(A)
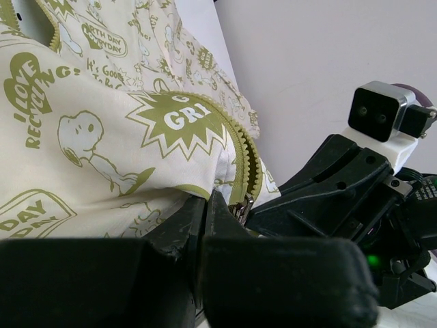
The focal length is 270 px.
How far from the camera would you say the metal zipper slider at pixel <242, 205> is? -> about 16.6 cm
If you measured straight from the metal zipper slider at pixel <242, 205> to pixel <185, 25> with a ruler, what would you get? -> about 52.1 cm
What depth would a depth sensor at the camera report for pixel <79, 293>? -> about 3.0 cm
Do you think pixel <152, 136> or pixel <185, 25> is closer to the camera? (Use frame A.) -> pixel <152, 136>
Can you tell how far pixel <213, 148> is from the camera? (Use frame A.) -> about 13.1 cm
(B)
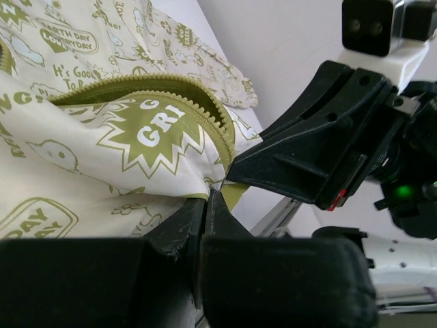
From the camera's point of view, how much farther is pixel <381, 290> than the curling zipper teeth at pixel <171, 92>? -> about 47.3 cm
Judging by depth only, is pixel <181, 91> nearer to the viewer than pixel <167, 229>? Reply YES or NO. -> NO
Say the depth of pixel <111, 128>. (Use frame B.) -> about 12.3 cm
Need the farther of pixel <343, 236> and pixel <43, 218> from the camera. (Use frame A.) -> pixel <343, 236>
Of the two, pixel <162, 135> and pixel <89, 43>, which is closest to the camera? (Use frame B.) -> pixel <162, 135>
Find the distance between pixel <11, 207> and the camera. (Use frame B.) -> about 13.2 cm
